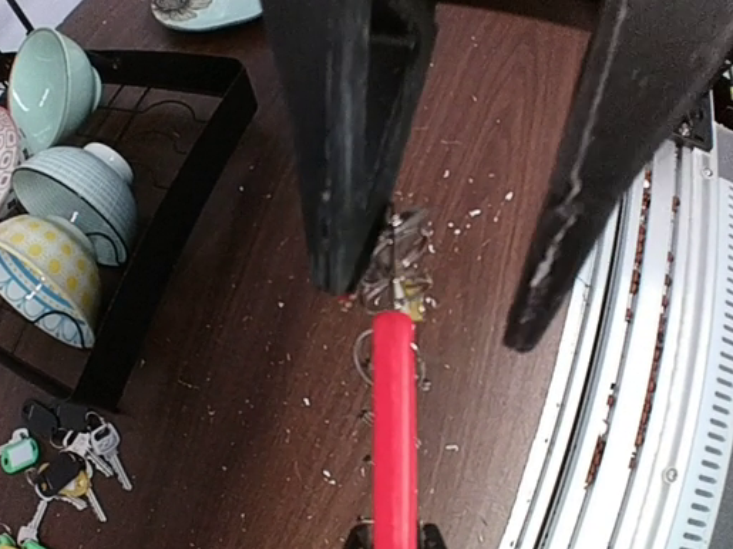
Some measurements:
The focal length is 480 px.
> how far the point at (155, 233) from the point at (579, 536)
(in millimeters)
Around 349 mm.
> Checking: how far is the point at (534, 515) from my camera right now in millimeters?
Around 274 mm.
> Find the distance between the point at (212, 121) and the camera. (in millimeters)
Around 327 mm.
> the depth at the point at (579, 536) in millimeters?
Around 264 mm.
